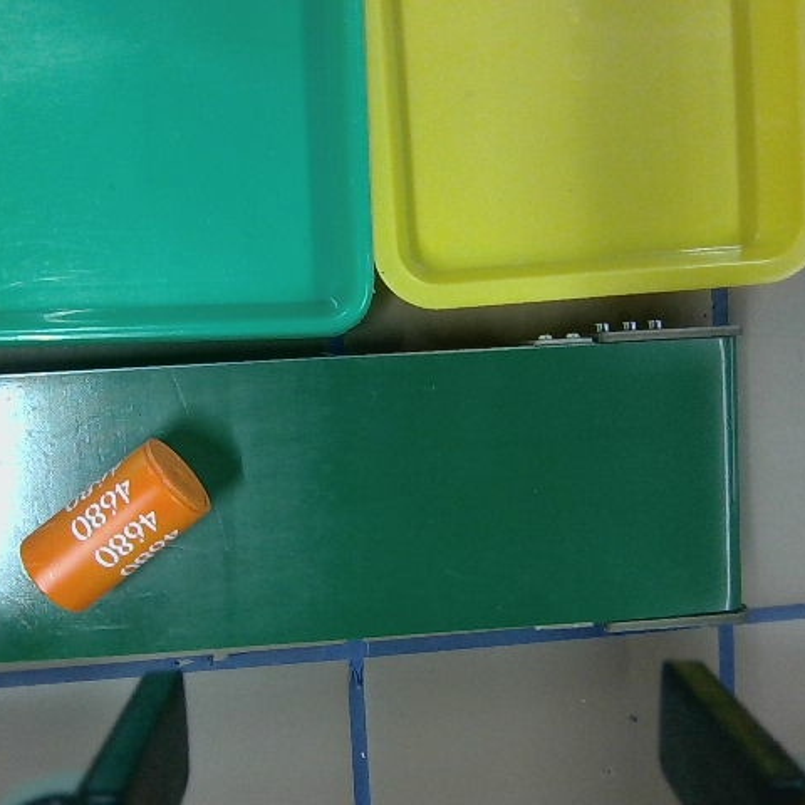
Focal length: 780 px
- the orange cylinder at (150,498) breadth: 5 centimetres
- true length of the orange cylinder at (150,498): 9 centimetres
